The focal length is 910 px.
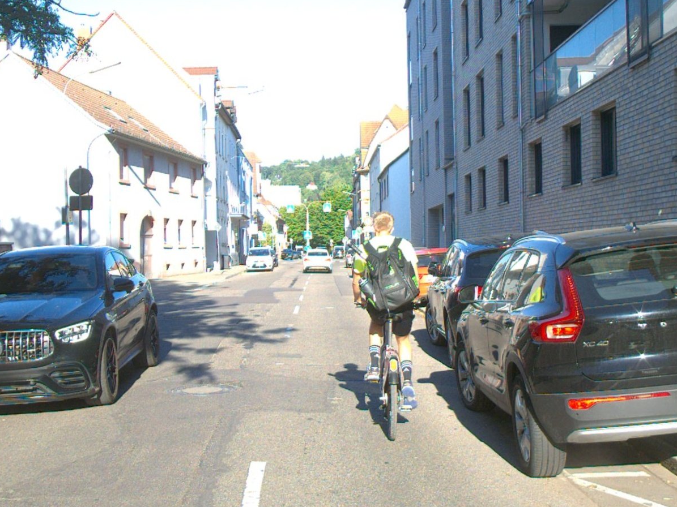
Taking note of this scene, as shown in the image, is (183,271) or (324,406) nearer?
(324,406)

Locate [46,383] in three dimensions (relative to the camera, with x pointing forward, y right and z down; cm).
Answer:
(913, -295, 126)

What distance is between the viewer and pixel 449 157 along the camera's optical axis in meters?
37.5

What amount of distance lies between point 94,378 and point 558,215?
13.4 meters

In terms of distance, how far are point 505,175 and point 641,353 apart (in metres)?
21.5

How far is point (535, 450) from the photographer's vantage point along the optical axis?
6.60 metres

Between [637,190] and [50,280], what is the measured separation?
31.5ft

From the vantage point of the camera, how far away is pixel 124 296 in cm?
1031

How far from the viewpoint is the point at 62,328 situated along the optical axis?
904 centimetres

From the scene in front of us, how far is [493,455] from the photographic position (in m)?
7.19

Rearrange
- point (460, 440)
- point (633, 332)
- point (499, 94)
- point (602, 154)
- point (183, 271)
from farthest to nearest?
point (183, 271) → point (499, 94) → point (602, 154) → point (460, 440) → point (633, 332)

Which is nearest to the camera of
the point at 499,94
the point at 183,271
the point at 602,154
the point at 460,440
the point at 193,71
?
the point at 460,440

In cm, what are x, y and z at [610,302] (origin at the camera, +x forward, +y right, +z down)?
(593, 174, 30)

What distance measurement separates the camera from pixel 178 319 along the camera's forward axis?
66.8 feet

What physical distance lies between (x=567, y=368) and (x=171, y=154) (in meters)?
46.7

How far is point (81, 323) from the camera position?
910cm

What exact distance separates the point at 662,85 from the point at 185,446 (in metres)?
10.1

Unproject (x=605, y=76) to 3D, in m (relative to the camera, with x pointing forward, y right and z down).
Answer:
(16.96, 4.88, -3.10)

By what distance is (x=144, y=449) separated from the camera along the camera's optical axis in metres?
7.12

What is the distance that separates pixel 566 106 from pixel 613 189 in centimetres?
348

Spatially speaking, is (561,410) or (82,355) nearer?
(561,410)

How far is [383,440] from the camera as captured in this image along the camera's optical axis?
7.51 metres

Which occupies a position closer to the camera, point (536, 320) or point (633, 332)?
point (633, 332)
